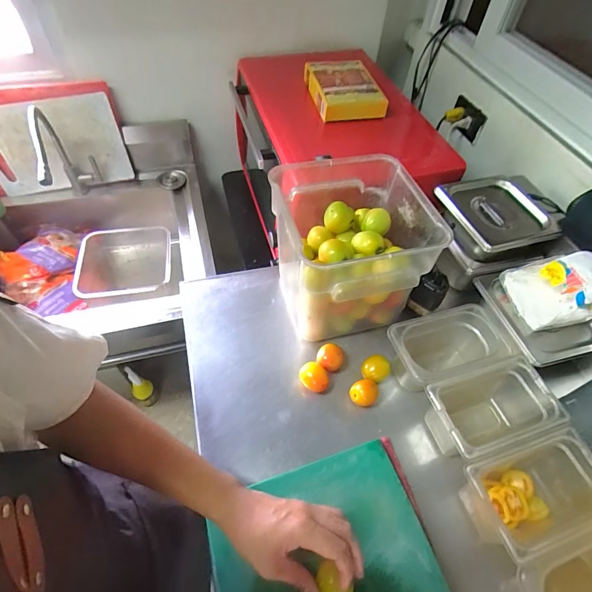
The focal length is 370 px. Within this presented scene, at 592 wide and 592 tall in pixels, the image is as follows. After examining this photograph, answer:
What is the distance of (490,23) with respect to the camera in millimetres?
854

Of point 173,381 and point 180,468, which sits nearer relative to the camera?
point 180,468

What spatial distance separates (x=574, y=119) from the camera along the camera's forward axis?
0.87 m

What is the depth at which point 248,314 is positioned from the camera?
0.68m

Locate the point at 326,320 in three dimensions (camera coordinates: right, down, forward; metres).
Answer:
(0.050, 0.040, 0.594)

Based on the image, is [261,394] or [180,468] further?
[261,394]

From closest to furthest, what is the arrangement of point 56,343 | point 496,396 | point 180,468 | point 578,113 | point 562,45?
point 56,343, point 180,468, point 496,396, point 578,113, point 562,45

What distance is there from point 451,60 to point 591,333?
803 millimetres

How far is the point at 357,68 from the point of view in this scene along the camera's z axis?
856 millimetres

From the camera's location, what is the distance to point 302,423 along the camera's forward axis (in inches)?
22.29

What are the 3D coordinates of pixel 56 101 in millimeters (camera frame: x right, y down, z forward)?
(-598, -483, 914)

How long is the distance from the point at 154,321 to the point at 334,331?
43.5 centimetres

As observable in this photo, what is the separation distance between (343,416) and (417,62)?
3.357 ft

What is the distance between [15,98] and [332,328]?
0.94 metres

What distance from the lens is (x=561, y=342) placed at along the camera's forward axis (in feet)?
1.92

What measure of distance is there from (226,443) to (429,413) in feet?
1.01

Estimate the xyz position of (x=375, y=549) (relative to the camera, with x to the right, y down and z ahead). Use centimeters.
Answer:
(10.1, 31.9, 46.2)

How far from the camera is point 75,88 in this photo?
910 mm

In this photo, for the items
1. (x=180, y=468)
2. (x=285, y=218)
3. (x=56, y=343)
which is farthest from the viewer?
(x=285, y=218)

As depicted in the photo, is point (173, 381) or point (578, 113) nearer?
point (578, 113)

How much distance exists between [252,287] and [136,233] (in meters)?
0.49

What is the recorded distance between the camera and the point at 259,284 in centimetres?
71.7

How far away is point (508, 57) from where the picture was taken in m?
0.85
